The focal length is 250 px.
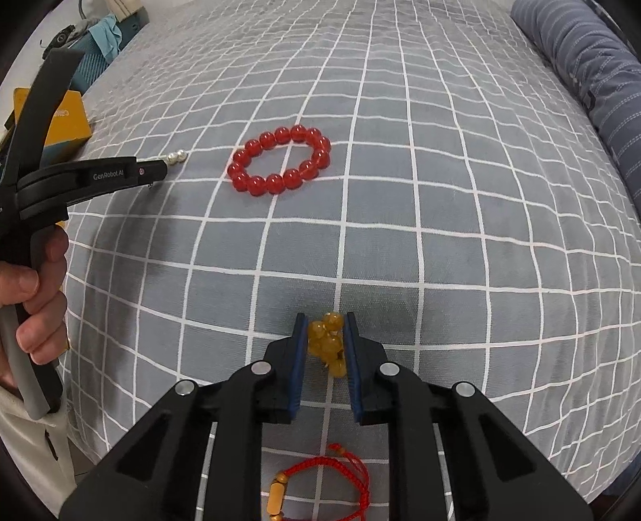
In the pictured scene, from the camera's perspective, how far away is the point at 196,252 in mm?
160

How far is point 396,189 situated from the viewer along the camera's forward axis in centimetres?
16.4

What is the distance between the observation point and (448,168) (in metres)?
0.17

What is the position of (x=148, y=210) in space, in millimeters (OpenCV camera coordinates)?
(-153, -44, 179)

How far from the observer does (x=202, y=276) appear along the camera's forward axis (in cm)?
15.4

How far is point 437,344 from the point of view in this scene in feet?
0.43

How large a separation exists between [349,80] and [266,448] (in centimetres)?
33.6

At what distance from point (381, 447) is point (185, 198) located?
227 millimetres

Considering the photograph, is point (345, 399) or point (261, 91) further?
point (261, 91)

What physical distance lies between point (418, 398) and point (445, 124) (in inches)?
9.01

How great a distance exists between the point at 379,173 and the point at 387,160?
1.5 cm

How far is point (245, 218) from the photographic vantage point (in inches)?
6.55

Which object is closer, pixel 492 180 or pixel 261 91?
pixel 492 180

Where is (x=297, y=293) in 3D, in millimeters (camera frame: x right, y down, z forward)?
(-13, 19, 147)

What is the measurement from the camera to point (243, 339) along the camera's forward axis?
0.460ft

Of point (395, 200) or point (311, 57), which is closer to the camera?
point (395, 200)

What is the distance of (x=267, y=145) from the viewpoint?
188 mm
